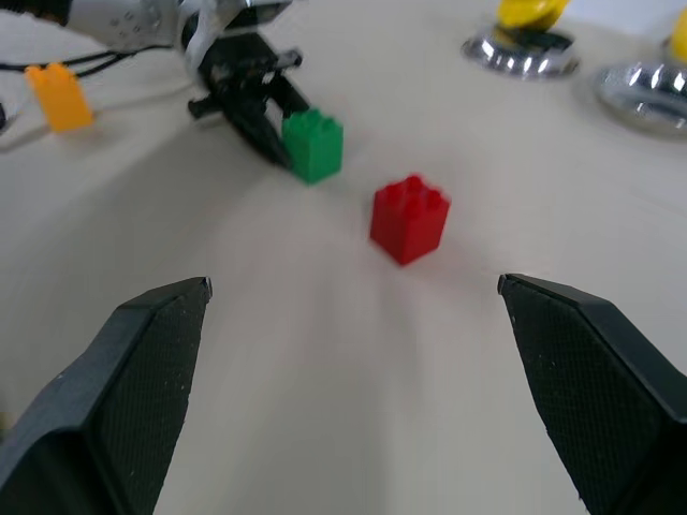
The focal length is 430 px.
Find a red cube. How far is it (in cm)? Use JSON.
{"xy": [409, 220], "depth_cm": 23.1}
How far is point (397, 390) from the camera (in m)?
0.20
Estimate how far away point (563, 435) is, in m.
0.07
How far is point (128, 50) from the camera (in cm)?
34.1
